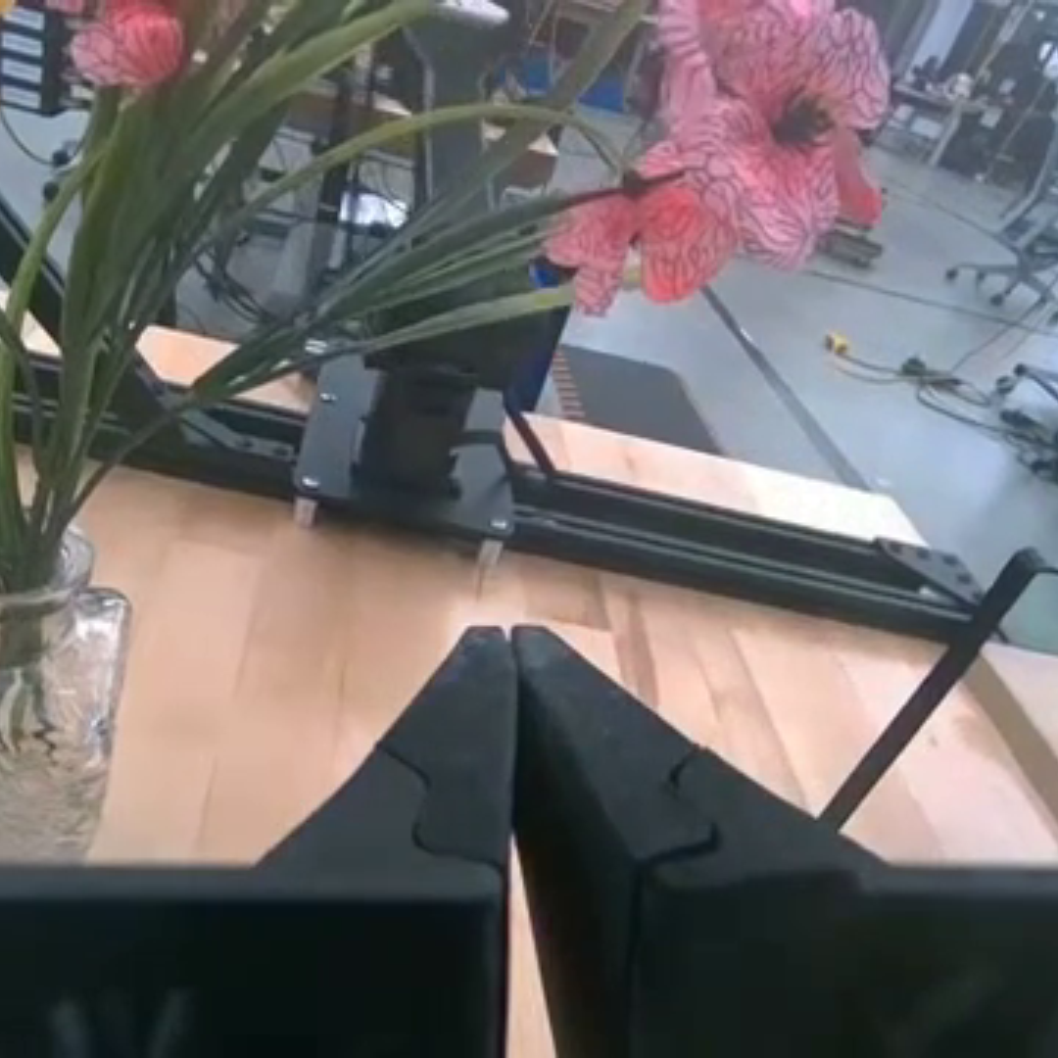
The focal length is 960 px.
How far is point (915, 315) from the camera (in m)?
4.147
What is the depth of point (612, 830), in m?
0.067
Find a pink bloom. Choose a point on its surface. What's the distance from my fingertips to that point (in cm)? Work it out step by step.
Where the fingertips would meet: pixel (502, 686), depth ≈ 10.9 cm
Pink bloom: pixel (127, 48), depth ≈ 14.0 cm
Ahead = object depth − fingertip depth = 14.0 − 10.9 = 3.1 cm
Right of the fingertips ≈ -5.2 cm
Down from the fingertips ≈ -8.9 cm
Straight-line distance = √(ahead² + right² + down²) = √(3.1² + (-5.2)² + (-8.9)²) = 10.8 cm
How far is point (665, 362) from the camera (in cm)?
323.2
